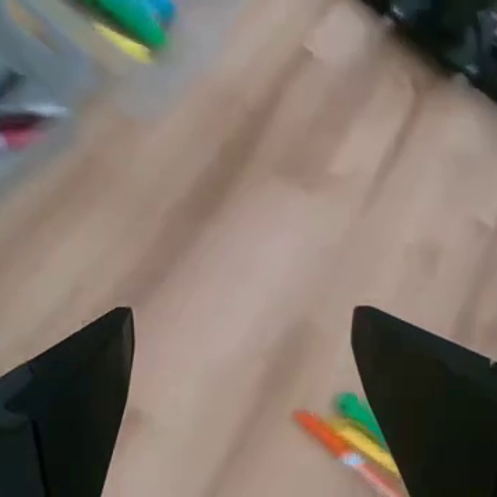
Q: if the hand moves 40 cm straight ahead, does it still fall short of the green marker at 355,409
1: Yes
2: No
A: 2
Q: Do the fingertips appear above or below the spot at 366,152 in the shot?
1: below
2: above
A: 1
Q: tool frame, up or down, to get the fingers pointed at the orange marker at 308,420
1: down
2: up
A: 1
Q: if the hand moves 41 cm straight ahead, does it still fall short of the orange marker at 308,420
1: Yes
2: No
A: 2
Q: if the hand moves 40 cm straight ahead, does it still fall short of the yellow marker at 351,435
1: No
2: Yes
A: 1
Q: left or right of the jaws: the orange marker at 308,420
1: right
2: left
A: 1
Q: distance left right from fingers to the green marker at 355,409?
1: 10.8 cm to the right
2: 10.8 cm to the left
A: 1
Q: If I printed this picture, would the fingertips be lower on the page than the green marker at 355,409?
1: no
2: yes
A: 1
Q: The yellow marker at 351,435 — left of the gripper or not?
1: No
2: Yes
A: 1
